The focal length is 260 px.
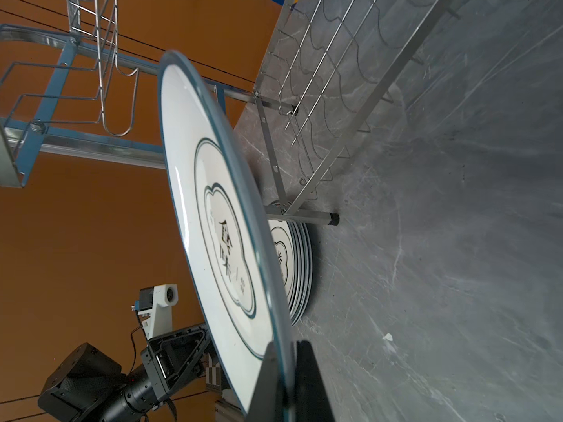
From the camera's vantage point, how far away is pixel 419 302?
0.250 metres

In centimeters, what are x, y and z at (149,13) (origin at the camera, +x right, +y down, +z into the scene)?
(-27.0, -38.1, 55.4)

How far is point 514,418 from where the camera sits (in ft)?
0.593

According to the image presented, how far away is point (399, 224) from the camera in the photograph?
27.7 cm

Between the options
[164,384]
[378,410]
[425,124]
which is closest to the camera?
[425,124]

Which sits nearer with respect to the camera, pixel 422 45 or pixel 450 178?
pixel 450 178

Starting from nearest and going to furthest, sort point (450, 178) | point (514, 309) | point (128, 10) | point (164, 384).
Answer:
point (514, 309) < point (450, 178) < point (164, 384) < point (128, 10)

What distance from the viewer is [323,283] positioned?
1.260 feet

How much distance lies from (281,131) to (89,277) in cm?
66.6

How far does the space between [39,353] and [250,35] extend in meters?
0.874

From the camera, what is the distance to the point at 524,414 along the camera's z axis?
17.6 cm

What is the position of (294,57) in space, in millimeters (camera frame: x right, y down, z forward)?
(27, -284, 516)

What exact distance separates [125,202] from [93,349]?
0.586 metres

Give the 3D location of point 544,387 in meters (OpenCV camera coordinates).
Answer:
(0.175, 0.109, 0.167)

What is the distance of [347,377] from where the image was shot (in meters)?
0.329

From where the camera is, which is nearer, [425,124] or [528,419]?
[528,419]

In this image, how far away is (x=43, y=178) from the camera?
2.599 feet

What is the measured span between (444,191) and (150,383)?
16.70 inches

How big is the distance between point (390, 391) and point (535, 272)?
0.179 m

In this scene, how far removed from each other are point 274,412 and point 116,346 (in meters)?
0.870

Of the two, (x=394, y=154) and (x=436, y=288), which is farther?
(x=394, y=154)

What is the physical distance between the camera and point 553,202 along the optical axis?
0.168m

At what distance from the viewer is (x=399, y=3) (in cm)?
29.4
